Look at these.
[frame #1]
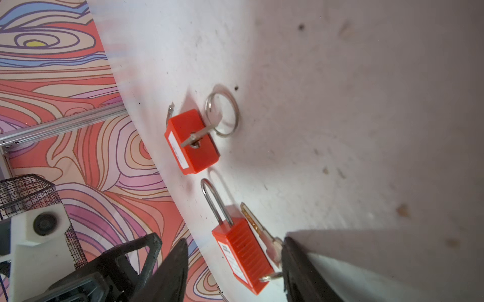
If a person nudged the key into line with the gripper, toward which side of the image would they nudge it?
left
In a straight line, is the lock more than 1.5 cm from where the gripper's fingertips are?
yes
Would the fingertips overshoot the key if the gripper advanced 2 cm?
yes
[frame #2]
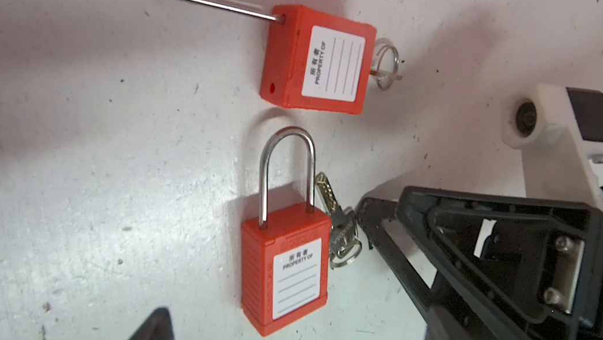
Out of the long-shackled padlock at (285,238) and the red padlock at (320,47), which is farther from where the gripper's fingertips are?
the red padlock
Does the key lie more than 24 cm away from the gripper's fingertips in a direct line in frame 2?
no
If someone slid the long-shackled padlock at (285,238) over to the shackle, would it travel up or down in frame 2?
up
